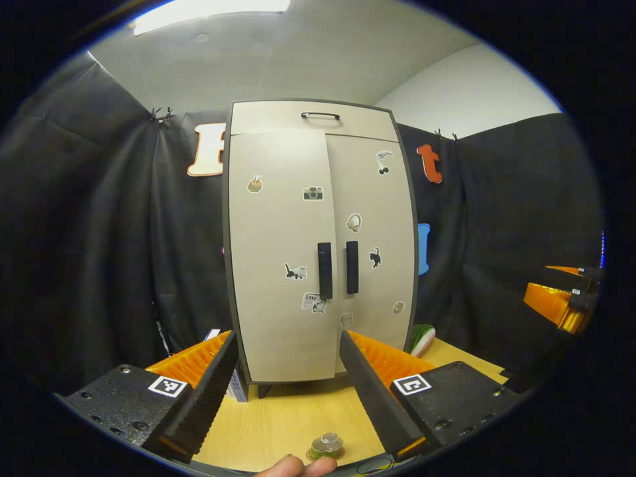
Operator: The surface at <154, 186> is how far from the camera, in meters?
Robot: I'd say 0.665 meters.
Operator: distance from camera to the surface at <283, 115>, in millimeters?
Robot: Looks like 501 millimeters.
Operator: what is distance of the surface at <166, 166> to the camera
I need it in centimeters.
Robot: 69.5 centimeters or so.
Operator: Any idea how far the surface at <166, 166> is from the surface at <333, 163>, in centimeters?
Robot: ~72.6 centimeters
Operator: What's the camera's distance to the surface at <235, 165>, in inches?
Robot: It's 17.4 inches away.
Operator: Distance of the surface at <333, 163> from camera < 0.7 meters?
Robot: yep
